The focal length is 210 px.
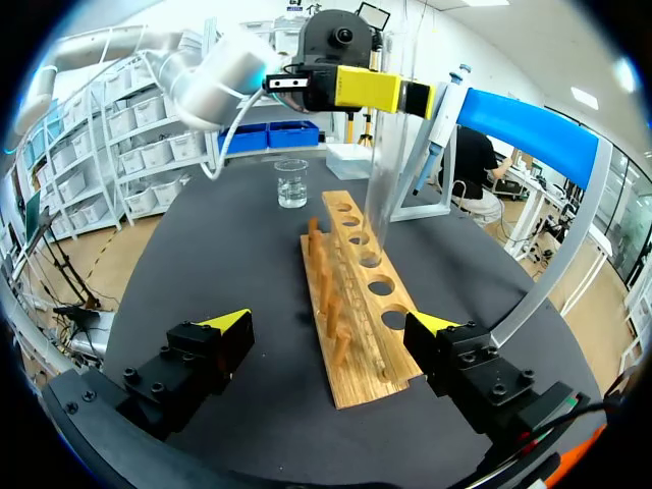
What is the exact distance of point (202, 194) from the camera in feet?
1.537

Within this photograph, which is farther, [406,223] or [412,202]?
[412,202]

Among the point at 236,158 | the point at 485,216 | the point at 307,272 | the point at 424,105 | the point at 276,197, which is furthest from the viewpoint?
the point at 236,158

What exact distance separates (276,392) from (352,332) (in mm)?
97

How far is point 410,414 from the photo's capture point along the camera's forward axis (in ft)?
0.452

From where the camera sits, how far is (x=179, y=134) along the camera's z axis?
54.59 inches

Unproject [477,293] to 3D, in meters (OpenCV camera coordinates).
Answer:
(0.213, 0.081, 0.251)

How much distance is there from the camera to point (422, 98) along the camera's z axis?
0.304ft

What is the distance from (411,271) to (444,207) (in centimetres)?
22.3

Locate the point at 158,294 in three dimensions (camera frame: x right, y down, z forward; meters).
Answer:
(-0.243, 0.080, 0.224)

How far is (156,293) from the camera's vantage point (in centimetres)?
22.4

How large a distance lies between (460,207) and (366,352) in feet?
5.019

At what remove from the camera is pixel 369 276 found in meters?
0.168

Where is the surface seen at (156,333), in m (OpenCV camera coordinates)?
(-0.213, 0.117, 0.179)

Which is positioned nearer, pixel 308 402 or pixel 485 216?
pixel 308 402

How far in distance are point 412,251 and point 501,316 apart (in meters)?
0.180

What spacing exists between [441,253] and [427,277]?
0.071m

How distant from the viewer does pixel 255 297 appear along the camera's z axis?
24.4cm

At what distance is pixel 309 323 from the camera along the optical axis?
22.2cm

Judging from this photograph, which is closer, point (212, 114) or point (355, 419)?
point (355, 419)

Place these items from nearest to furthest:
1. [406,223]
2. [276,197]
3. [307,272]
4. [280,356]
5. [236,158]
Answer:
[280,356]
[307,272]
[406,223]
[276,197]
[236,158]

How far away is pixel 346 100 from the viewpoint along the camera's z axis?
10.4 centimetres

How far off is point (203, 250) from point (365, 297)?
11.05 inches
